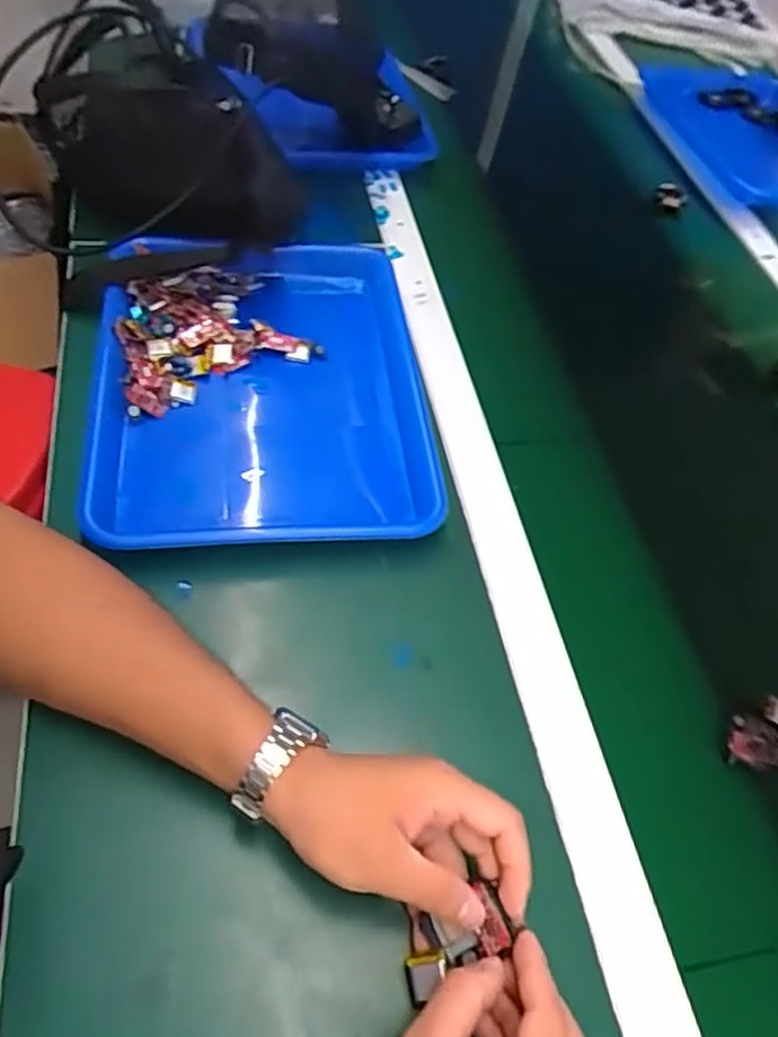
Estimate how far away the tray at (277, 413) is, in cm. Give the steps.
Edges: (77, 503), (448, 503)
True span ≈ 30.2 cm
Apparent span = 448 - 77 = 371 px
Focal length ≈ 730 px
Distance from the camera = focal length × true span / apparent span = 730 × 30.2 / 371 = 59.4 cm
